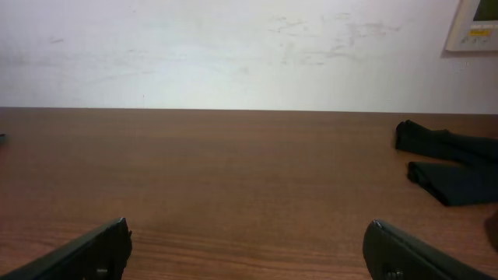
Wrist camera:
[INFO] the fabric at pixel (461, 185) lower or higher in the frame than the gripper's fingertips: Higher.
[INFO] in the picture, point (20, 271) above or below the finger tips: Below.
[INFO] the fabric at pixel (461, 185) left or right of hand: Right.
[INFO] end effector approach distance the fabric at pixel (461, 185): 22.6 centimetres.
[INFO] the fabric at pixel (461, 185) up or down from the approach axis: Down.
